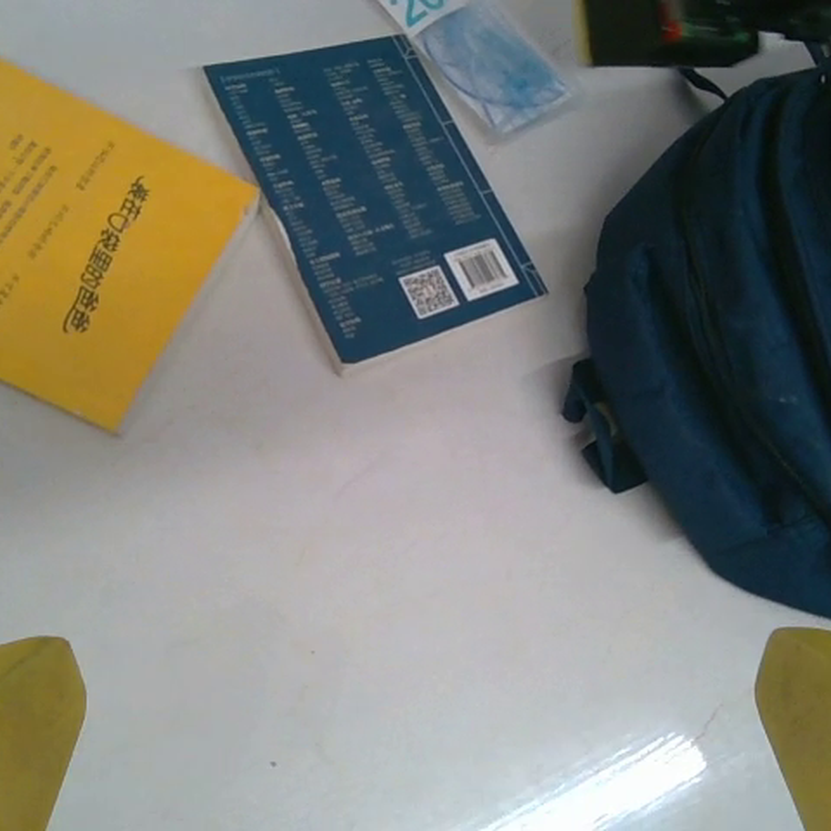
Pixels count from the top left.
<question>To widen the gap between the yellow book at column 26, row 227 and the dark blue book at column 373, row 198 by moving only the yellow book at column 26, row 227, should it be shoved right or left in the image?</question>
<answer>left</answer>
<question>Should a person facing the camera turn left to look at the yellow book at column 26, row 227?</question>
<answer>no</answer>
